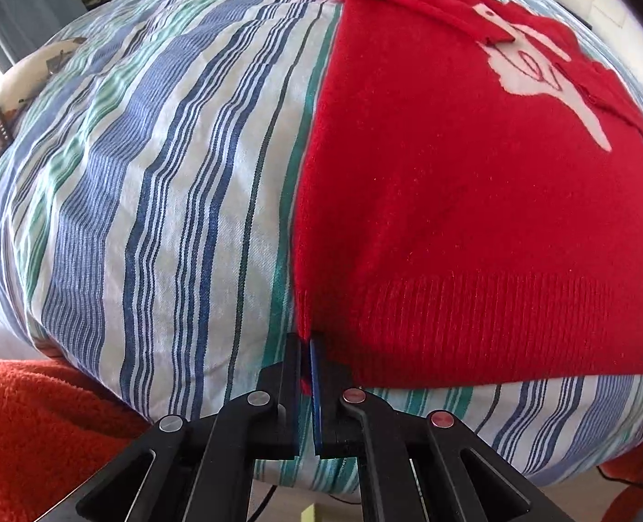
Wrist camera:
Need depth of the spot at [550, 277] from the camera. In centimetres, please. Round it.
Depth: 11 centimetres.
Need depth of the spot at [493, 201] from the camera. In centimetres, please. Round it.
Depth: 12 centimetres.
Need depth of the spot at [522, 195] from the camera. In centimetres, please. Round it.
Depth: 12 centimetres.
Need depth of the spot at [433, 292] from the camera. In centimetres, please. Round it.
Depth: 12 centimetres.
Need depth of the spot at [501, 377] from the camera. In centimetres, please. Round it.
Depth: 11 centimetres.
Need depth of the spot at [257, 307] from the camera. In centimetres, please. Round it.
Depth: 13 centimetres.
